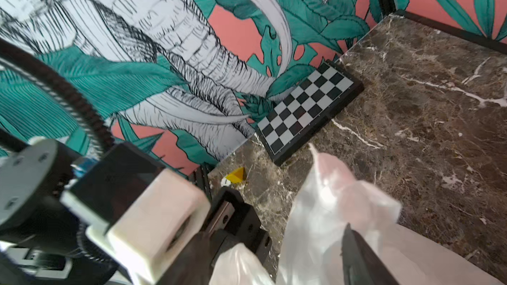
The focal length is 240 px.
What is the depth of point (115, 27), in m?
0.485
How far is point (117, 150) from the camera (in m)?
0.103
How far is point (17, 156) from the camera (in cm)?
15.9
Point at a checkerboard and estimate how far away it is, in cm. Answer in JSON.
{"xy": [328, 90], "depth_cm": 60.9}
